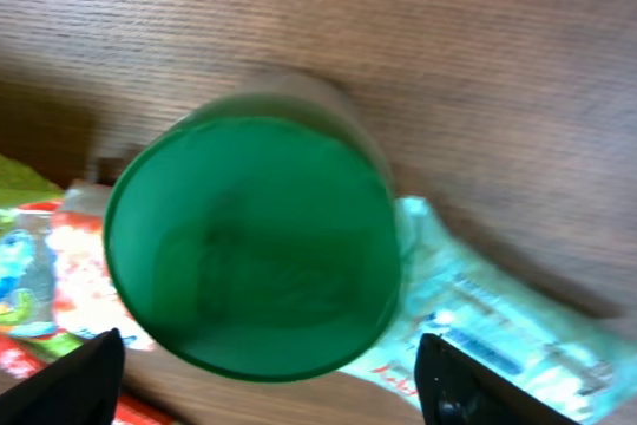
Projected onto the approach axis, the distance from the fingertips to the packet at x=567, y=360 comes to 0.035 meters.
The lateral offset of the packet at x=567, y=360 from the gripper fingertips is 0.112 meters right.
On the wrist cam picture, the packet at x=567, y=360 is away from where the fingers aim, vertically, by 0.039 meters down.
